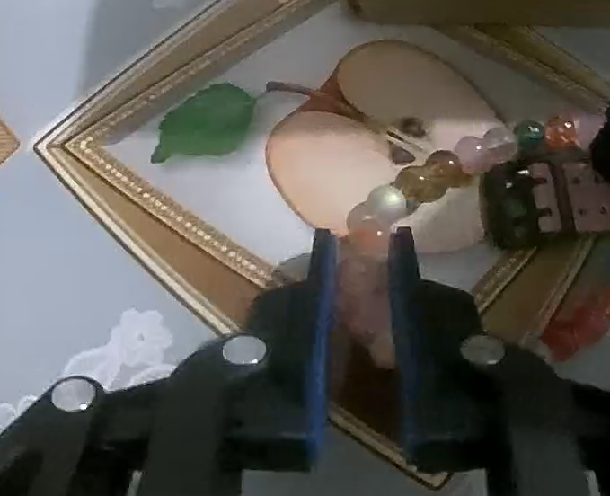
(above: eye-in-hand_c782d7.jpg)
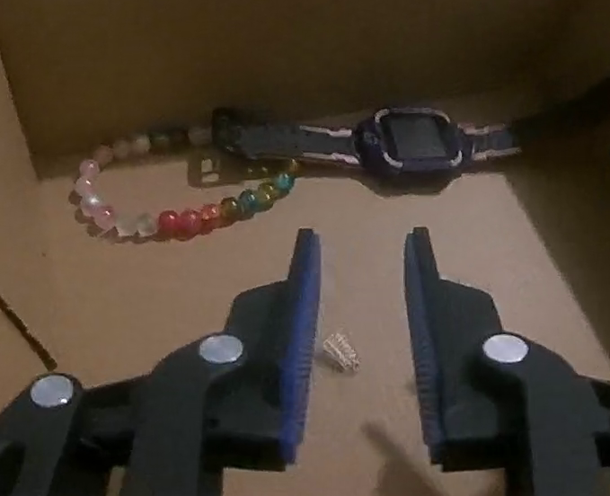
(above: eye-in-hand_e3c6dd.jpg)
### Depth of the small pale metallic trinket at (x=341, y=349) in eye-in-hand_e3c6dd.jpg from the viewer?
about 8.8 in

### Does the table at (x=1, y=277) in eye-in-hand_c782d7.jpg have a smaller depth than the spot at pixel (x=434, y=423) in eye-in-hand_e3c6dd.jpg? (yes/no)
no

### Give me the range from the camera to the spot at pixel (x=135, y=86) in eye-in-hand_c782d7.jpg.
about 5.8 in

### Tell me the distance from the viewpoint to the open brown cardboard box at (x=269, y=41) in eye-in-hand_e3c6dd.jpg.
about 8.8 in

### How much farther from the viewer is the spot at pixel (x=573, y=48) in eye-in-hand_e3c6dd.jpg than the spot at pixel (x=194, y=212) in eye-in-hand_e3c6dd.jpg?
about 1.5 in

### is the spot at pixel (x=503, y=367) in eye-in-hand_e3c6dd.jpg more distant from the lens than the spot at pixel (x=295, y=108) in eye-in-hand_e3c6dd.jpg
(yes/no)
no

